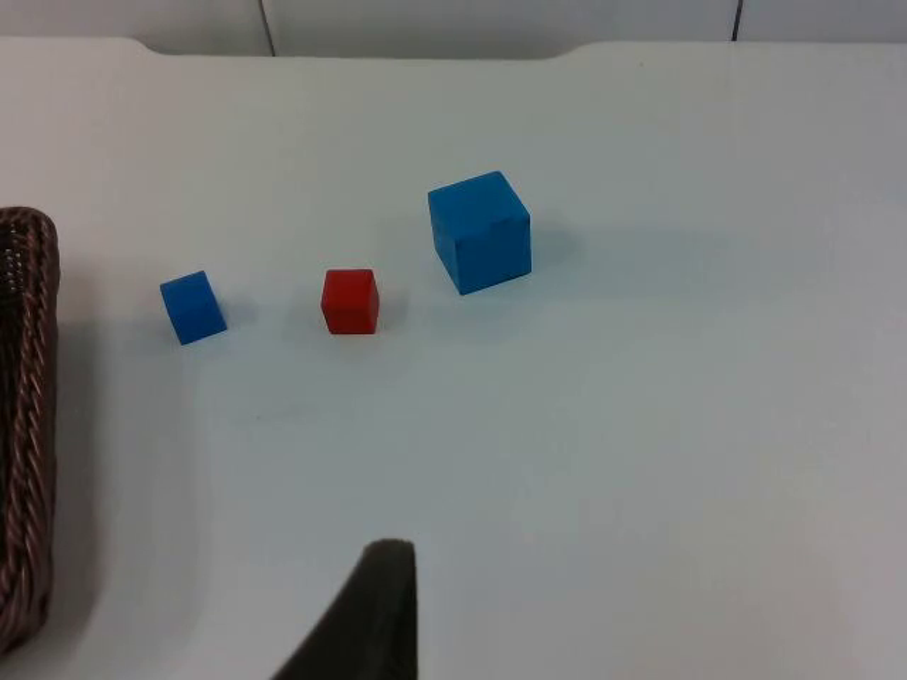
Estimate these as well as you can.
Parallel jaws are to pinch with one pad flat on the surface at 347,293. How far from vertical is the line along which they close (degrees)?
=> 6
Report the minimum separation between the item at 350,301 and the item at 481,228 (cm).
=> 4
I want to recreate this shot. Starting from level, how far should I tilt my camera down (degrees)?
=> 48
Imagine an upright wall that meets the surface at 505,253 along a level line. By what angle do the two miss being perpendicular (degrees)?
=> 90
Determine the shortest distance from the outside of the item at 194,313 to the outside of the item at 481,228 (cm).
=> 14
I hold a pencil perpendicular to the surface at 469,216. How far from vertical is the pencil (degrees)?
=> 0
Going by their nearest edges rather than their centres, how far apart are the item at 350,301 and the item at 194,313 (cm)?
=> 6
